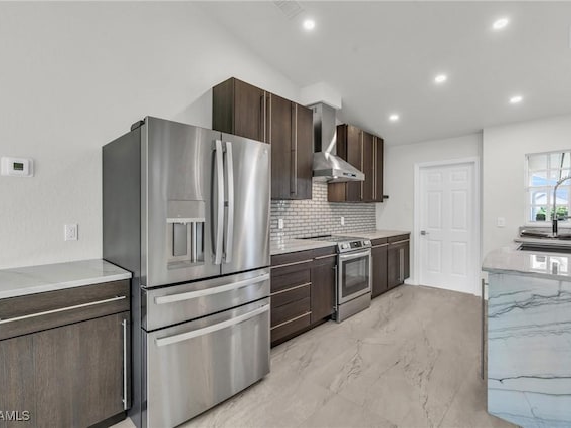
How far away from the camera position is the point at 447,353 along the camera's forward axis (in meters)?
2.80

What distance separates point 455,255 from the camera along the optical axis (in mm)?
4906

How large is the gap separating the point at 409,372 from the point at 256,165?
7.01 ft

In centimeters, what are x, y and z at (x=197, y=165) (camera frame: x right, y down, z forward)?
(-56, -31, 187)

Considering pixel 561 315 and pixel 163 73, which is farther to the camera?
pixel 163 73

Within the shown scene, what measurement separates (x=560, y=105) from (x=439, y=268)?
280cm

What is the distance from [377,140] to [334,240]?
7.90ft

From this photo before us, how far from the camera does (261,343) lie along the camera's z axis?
2279mm

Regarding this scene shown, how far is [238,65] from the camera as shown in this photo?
331 centimetres

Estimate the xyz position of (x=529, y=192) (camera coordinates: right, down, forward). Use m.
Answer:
(3.47, -0.31, 4.20)

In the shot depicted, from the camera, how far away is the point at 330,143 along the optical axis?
4.07m

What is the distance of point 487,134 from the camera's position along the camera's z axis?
14.5ft

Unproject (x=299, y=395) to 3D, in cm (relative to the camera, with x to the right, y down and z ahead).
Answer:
(10, 133, 215)

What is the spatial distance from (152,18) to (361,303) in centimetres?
391

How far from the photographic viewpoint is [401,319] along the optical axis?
3631 millimetres

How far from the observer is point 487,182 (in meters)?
4.43

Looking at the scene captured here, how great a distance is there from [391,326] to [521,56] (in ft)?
10.6

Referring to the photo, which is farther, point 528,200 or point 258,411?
point 528,200

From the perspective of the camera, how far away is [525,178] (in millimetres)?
4173

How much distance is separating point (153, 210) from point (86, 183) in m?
0.96

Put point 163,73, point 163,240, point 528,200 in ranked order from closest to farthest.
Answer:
point 163,240
point 163,73
point 528,200

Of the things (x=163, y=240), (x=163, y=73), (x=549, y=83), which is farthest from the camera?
(x=549, y=83)

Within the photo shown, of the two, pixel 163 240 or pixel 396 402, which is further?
pixel 396 402
